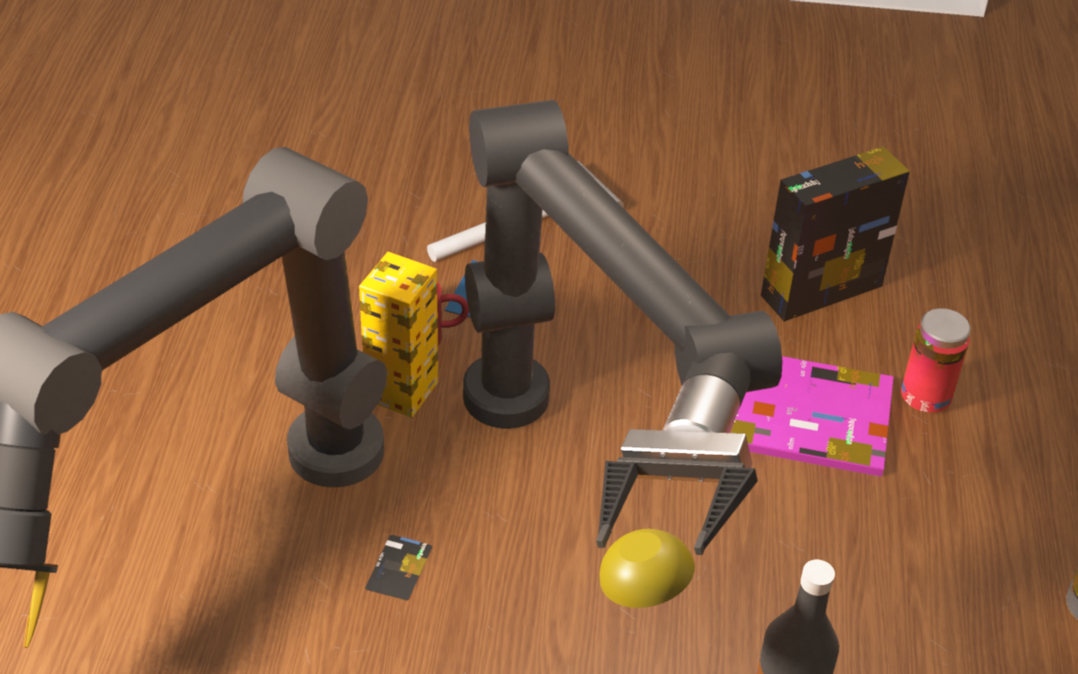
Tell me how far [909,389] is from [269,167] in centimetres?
89.9

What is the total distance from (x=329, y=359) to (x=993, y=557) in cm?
82.7

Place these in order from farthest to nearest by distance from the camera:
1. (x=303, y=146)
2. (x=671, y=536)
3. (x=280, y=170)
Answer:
1. (x=303, y=146)
2. (x=280, y=170)
3. (x=671, y=536)

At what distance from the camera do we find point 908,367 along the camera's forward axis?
7.190 feet

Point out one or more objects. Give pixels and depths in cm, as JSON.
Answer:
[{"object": "box", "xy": [833, 232], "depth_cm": 224.5}]

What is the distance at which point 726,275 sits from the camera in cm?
238.8

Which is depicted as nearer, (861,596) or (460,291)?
(861,596)

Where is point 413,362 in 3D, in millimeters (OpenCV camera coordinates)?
(-156, 32, 2110)

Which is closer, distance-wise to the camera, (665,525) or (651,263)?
(651,263)

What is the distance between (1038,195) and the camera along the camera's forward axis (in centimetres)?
254.2

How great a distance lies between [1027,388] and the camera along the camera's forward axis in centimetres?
224.7

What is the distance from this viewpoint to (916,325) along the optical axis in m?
2.328

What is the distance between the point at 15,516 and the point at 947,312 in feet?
3.814

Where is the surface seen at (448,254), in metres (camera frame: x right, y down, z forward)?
(-0.127, -0.116, 2.381)

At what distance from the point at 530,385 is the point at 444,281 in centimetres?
26.7

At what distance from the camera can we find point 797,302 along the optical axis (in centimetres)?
230.7

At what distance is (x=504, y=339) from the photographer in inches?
81.85

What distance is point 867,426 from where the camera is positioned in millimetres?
2168
